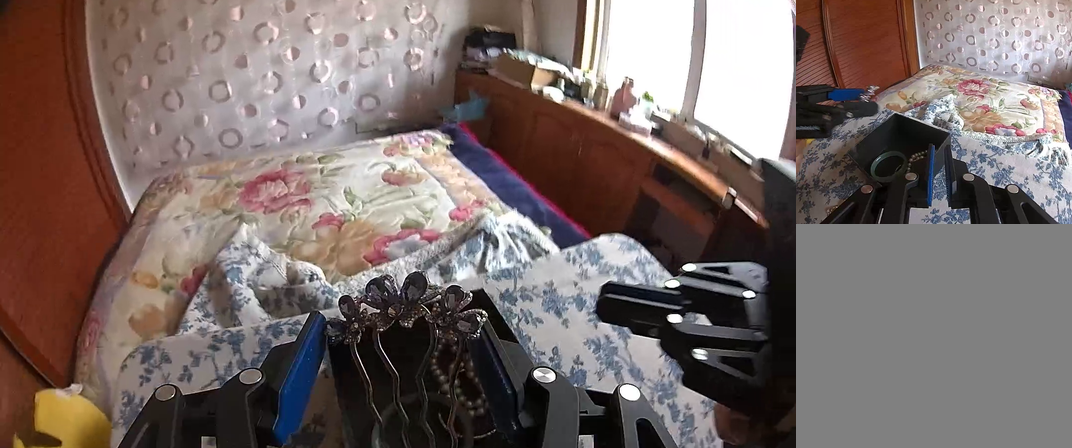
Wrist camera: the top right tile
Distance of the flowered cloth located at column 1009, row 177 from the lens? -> approximately 191 millimeters
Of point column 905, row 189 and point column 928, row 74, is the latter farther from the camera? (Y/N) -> Y
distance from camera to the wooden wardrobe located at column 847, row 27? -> approximately 700 millimeters
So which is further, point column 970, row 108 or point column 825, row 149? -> point column 970, row 108
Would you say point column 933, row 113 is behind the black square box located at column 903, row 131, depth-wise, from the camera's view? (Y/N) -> Y
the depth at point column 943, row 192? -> approximately 192 millimeters
